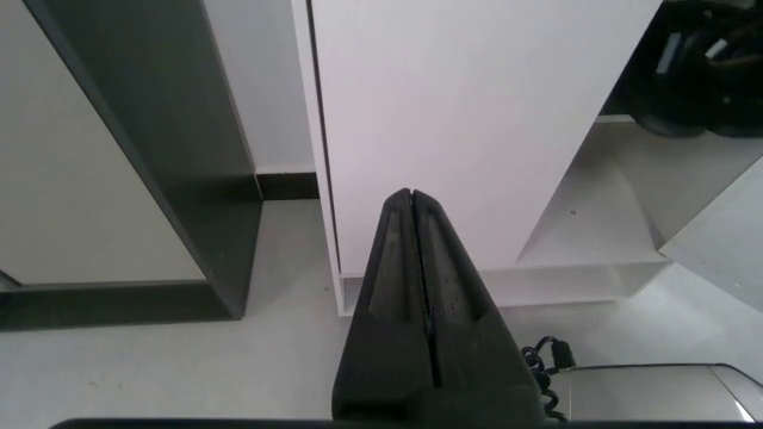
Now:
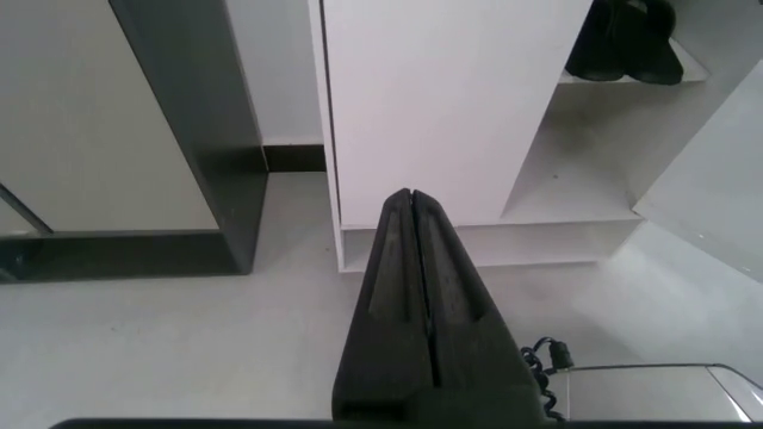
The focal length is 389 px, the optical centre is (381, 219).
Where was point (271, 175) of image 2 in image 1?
[265, 204]
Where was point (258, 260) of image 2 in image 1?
[250, 302]
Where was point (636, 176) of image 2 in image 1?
[663, 216]
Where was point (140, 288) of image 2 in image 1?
[122, 335]
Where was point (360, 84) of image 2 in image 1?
[363, 135]
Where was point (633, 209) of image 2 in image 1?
[659, 250]
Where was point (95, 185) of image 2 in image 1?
[64, 239]
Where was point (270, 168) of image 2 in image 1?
[264, 196]
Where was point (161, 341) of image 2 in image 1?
[145, 397]
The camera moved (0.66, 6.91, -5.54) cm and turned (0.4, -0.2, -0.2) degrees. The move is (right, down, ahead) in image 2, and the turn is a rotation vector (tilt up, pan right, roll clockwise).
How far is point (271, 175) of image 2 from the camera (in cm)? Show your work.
In image 1: (265, 204)
Lens distortion: small
With the camera's turn undone = (265, 204) rotated by (-0.4, 0.2, 0.2) degrees = (267, 206)
Parallax in y = 206 − 175 = 31 px
Pixels from centre = 206 − 219 = -13 px
Depth = (focal length × move down − pixels from centre × move ahead) ÷ parallax = (389 × 6.91 − (-13) × (-5.54)) ÷ 31 = (2687.99 − 72.02) ÷ 31 = 2615.97 ÷ 31 = 84.4 cm
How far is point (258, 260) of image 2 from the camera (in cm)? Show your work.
In image 1: (250, 302)
Lens distortion: small
With the camera's turn undone = (250, 302) rotated by (-0.4, 0.2, 0.2) degrees = (251, 304)
Parallax in y = 304 − 260 = 44 px
Pixels from centre = 304 − 219 = 85 px
Depth = (focal length × move down − pixels from centre × move ahead) ÷ parallax = (389 × 6.91 − 85 × (-5.54)) ÷ 44 = (2687.99 − (-470.9)) ÷ 44 = 3158.89 ÷ 44 = 71.8 cm
